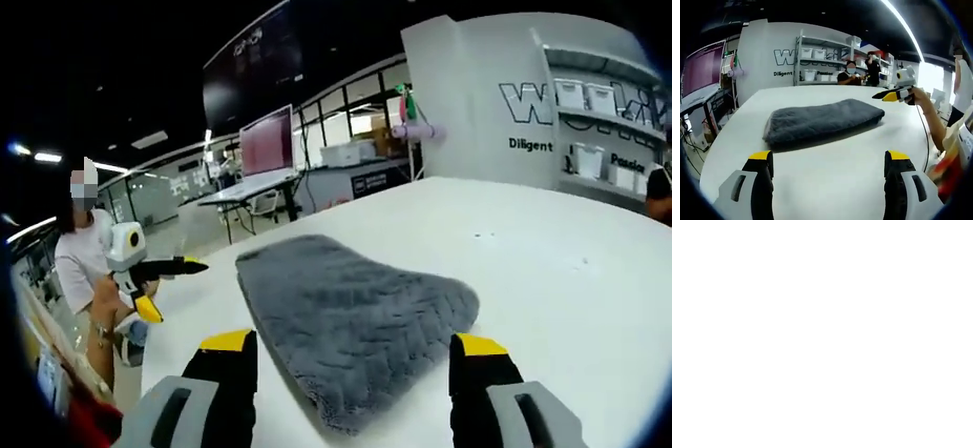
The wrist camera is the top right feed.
Input: Judging by depth only, is the grey towel @ (822, 119) nearer to the viewer than the white table @ (831, 173)? (yes/no)
Output: No.
Input: What is the depth value of the surface at (887, 56)?
Output: Somewhere near 393.4 centimeters.
Input: quick check: the surface at (771, 125) or the surface at (749, 88) closer to cam?
Output: The surface at (771, 125) is nearer.
Input: Straight-line distance, the surface at (775, 171) to the grey towel @ (822, 119)?
Output: They're about 15.9 centimeters apart.
